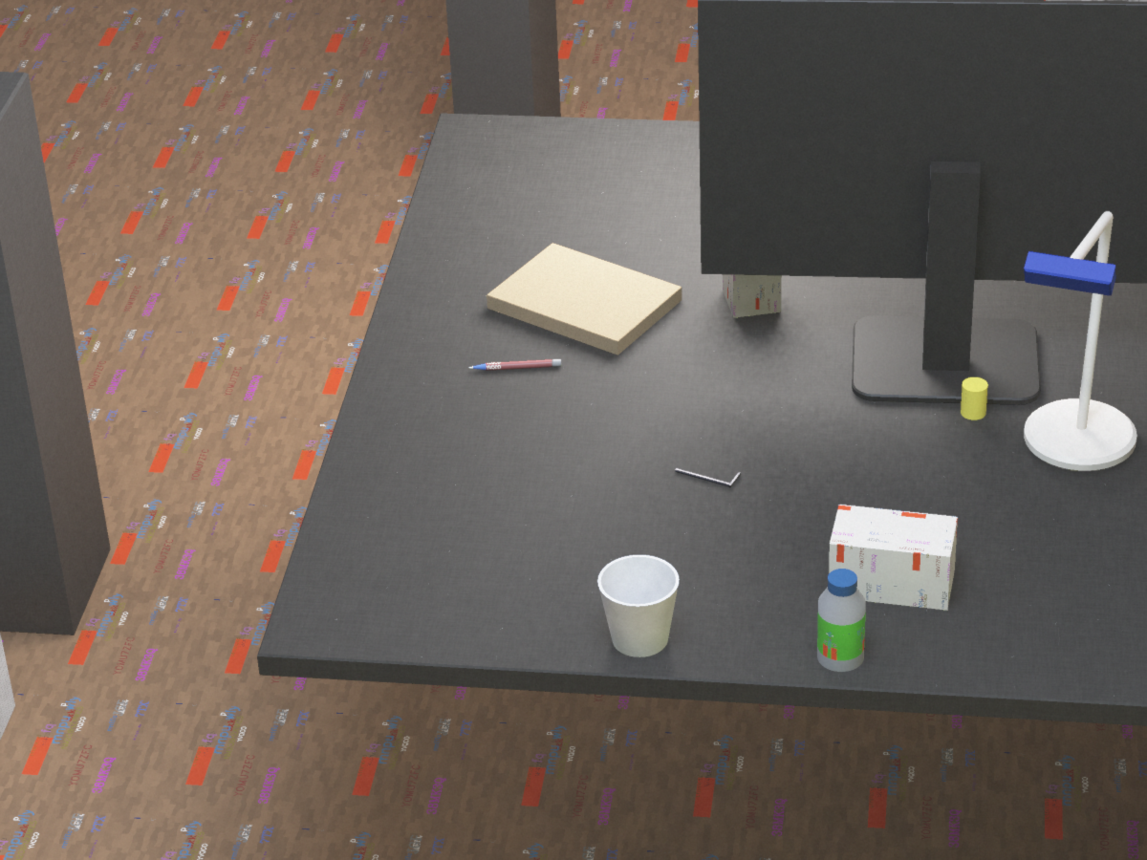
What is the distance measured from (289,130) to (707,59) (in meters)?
2.27

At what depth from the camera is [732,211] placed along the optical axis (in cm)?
319.8

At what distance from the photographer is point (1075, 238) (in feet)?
10.41

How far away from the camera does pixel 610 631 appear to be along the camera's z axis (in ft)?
9.47

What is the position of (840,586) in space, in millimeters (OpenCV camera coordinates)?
(270, 158, 2800)

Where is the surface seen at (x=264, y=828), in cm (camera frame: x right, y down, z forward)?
(-41.5, 53.6, 371.5)

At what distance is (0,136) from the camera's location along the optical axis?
3636 mm

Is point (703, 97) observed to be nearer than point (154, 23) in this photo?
Yes

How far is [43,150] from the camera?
5220 mm

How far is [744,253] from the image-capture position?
3.23 metres

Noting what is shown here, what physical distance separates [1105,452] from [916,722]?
0.83m

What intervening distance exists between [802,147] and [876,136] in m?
0.08

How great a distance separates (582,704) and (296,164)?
161.5 centimetres

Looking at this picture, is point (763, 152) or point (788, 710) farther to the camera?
point (788, 710)

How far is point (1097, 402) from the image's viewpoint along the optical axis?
10.461ft

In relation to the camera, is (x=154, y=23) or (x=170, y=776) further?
(x=154, y=23)

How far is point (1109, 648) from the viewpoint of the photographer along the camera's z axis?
286.7cm
